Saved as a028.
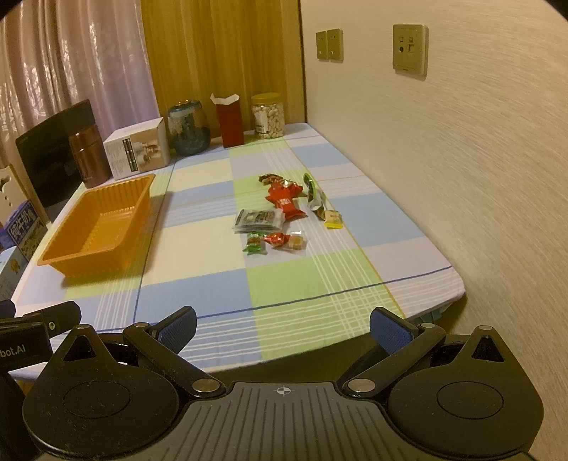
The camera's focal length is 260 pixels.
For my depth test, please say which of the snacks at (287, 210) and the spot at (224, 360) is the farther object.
the snacks at (287, 210)
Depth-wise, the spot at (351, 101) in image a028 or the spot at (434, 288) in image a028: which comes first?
the spot at (434, 288) in image a028
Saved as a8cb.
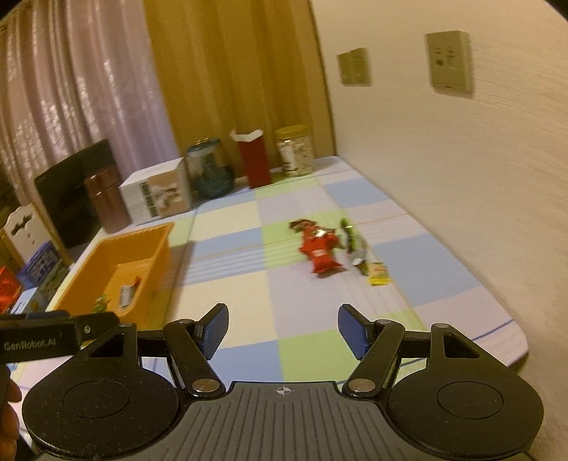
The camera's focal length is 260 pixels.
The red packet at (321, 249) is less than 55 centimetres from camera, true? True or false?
true
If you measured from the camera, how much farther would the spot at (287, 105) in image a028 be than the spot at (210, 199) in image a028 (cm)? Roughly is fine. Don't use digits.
twenty-nine centimetres
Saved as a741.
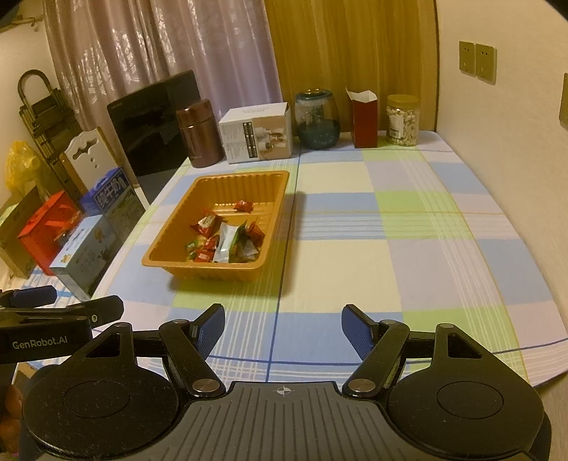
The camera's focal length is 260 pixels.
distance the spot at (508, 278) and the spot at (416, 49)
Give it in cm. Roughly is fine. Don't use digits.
sixty-eight centimetres
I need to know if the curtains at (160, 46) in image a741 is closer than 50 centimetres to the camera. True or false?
false
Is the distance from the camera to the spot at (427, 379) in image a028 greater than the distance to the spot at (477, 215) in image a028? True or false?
false
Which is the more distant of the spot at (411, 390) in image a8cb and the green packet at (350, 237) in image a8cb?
the green packet at (350, 237) in image a8cb
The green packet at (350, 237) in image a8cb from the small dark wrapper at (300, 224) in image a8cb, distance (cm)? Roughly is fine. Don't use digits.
twelve centimetres
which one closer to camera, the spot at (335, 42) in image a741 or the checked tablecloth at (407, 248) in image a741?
the checked tablecloth at (407, 248) in image a741
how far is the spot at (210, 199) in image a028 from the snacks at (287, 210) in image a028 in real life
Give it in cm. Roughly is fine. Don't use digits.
nineteen centimetres
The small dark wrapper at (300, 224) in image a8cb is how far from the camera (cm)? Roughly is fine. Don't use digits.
fifty centimetres
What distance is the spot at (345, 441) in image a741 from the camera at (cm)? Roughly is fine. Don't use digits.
four centimetres
